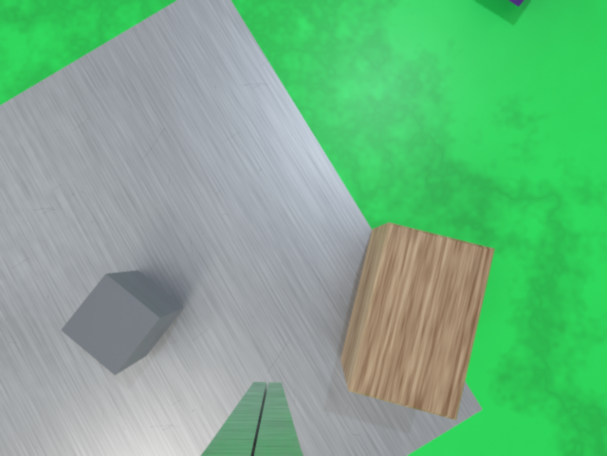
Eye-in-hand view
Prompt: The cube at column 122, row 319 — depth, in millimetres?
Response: 204

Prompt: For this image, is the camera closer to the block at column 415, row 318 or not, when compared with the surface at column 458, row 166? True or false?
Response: True.

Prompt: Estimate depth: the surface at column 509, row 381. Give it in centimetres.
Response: 23.4

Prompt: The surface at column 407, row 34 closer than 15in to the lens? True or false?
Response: True.

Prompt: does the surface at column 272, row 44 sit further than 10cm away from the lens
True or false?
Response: True.

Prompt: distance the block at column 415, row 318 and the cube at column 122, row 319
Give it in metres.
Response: 0.152

